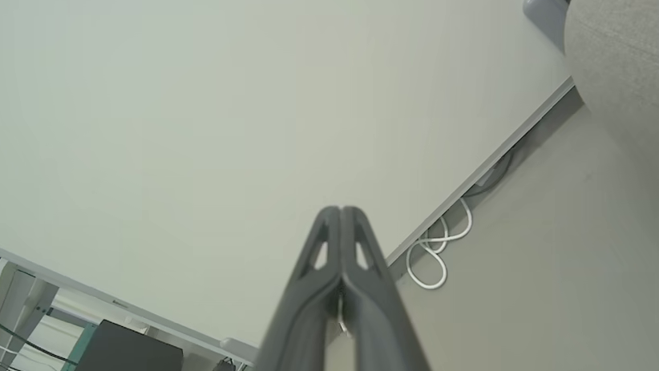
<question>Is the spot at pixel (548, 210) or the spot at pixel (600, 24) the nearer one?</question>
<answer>the spot at pixel (600, 24)</answer>
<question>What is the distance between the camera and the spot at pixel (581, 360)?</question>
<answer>49.1 centimetres</answer>
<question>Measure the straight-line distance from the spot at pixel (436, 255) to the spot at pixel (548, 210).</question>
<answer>25.8 centimetres</answer>
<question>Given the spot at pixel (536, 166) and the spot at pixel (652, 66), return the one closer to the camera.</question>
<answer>the spot at pixel (652, 66)</answer>
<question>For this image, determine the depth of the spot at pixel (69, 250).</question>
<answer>80.9 centimetres</answer>
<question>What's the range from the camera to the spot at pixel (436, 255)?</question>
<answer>84.2 centimetres</answer>
